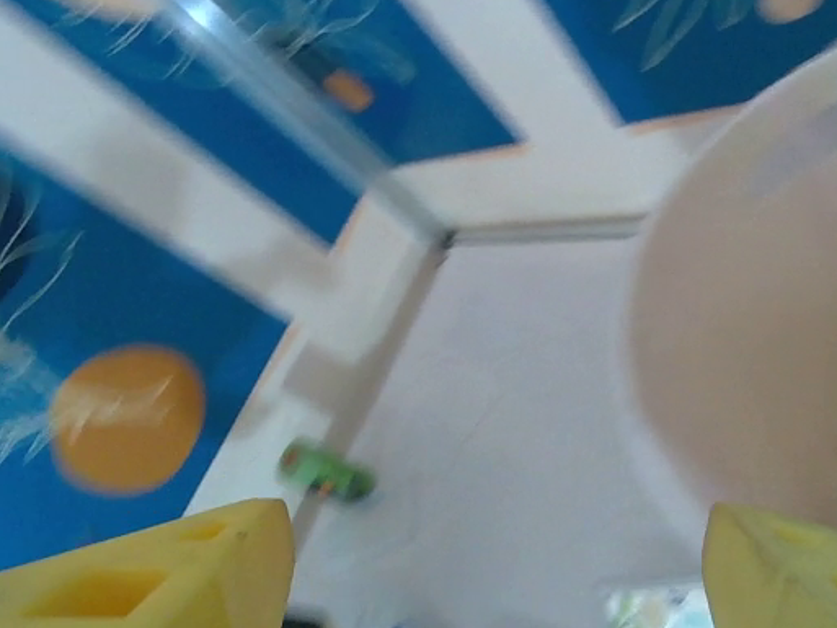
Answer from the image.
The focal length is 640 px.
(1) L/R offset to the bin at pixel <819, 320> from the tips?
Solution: 19.5 centimeters to the right
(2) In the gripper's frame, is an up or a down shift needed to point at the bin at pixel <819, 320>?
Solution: down
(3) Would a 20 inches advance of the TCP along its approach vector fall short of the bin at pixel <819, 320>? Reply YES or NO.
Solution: NO
